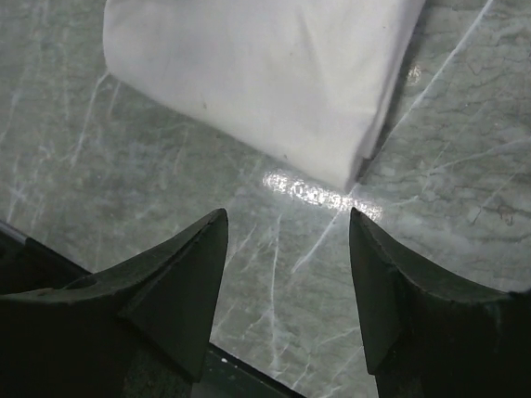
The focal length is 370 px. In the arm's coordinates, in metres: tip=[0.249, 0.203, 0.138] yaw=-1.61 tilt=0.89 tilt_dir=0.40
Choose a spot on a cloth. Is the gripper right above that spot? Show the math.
Cloth: pixel (275, 47)
Where the gripper would land: (376, 184)
Gap right in the picture ~ -0.062 m
Gap up in the picture ~ 0.095 m
Picture right, in the arm's axes = (cos(yaw), sin(yaw)) = (cos(-1.61), sin(-1.61)) = (-0.039, -0.999)
Picture up, in the arm's axes = (-sin(yaw), cos(yaw)) = (0.999, -0.039)
Move = gap right * picture right + gap up * picture up = -0.062 * (-0.039, -0.999) + 0.095 * (0.999, -0.039) = (0.097, 0.058) m
Target = tip + move = (0.249, 0.203) + (0.097, 0.058) = (0.346, 0.261) m
Distance to move = sqrt(0.097**2 + 0.058**2) = 0.113 m
Lined up (within 0.02 m)? 0.113 >= 0.02, so no
